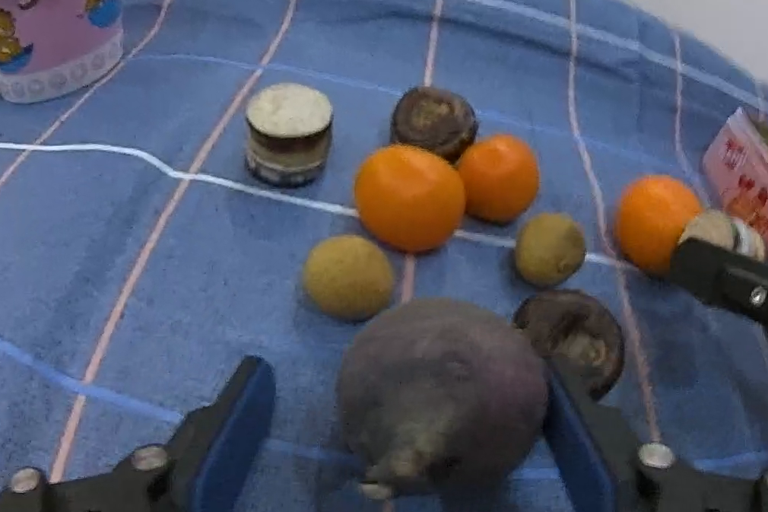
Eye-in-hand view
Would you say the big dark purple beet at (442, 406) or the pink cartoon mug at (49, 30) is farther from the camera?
pink cartoon mug

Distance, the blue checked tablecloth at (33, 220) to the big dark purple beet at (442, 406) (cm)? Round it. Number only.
16

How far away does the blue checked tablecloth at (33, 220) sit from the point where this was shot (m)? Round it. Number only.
0.14

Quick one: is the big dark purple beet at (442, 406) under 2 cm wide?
No.

